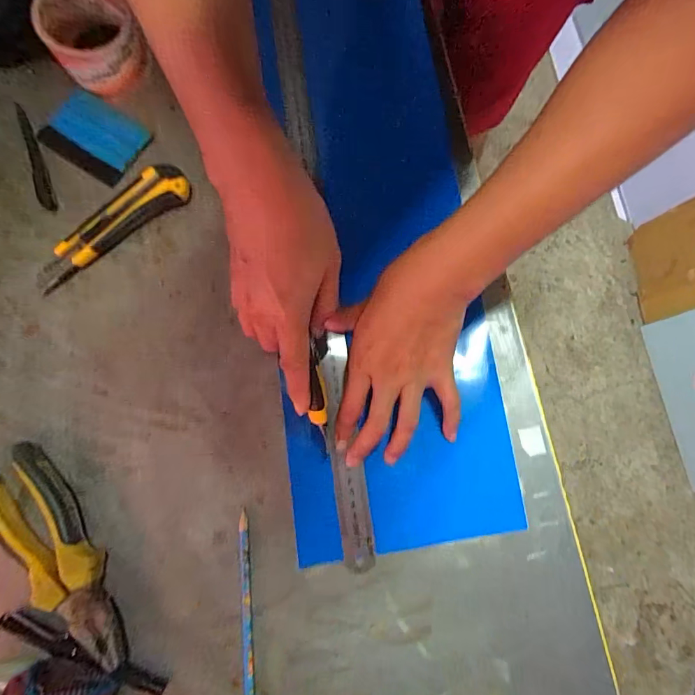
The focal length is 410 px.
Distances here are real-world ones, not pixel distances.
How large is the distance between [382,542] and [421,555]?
35mm

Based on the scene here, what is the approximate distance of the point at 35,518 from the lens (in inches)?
13.64

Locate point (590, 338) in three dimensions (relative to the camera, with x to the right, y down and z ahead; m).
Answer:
(0.692, -0.026, 1.134)

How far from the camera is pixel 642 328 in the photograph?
111.1cm

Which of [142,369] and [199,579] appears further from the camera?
[142,369]

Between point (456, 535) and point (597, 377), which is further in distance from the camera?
point (597, 377)

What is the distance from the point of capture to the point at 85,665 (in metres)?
0.328

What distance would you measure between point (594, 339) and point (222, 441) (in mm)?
1114

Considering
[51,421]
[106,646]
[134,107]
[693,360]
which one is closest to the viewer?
[106,646]

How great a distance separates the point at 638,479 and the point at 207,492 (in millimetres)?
1134

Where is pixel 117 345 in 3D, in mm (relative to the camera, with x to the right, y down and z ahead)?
(-213, -1, 399)

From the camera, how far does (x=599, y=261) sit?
1160 mm

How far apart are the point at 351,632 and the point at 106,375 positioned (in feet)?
1.021

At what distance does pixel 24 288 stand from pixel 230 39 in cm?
30.9

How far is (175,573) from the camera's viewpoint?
35.8 cm

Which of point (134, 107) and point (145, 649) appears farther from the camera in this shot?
point (134, 107)

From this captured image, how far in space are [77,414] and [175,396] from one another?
0.281 feet

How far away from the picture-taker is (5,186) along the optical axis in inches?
17.35

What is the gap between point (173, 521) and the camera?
0.366m

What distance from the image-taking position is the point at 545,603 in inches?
13.20

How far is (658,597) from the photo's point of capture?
974 millimetres

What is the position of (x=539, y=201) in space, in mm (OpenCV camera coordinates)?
(124, -93, 260)

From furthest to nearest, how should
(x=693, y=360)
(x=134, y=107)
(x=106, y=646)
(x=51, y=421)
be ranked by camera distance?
(x=693, y=360) → (x=134, y=107) → (x=51, y=421) → (x=106, y=646)
